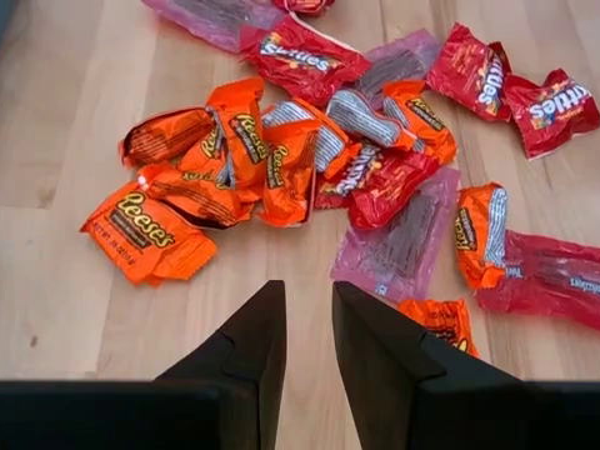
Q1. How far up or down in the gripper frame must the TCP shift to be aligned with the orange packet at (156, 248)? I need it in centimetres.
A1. down: 3.8

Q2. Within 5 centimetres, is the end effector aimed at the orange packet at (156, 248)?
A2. No

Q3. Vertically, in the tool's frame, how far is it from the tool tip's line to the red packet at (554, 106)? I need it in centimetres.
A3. up: 3.9

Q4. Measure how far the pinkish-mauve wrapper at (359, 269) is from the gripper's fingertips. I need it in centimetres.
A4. 15.8

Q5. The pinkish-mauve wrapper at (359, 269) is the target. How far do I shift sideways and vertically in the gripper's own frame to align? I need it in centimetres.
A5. right: 4.2, then down: 5.8

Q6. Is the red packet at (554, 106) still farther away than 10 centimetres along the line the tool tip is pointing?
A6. Yes

